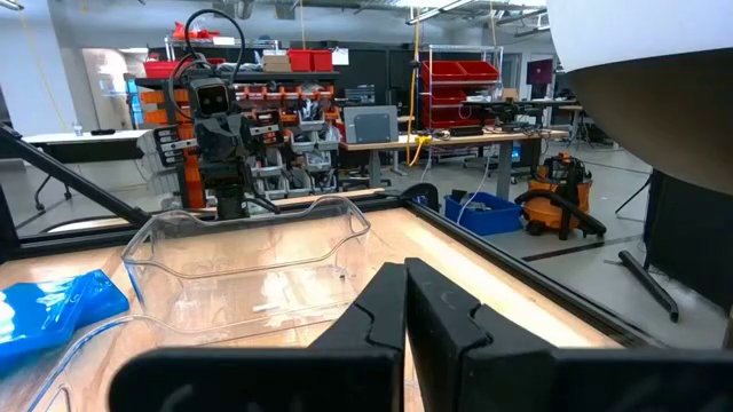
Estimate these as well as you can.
- Please report the distance between the lens and the point at x=410, y=382.
- 0.33 m
- Distance of the point at x=298, y=31 from the lens?
- 4.76 m
- Is the point at x=554, y=260 more than 2 m from where the picture was taken?
- yes
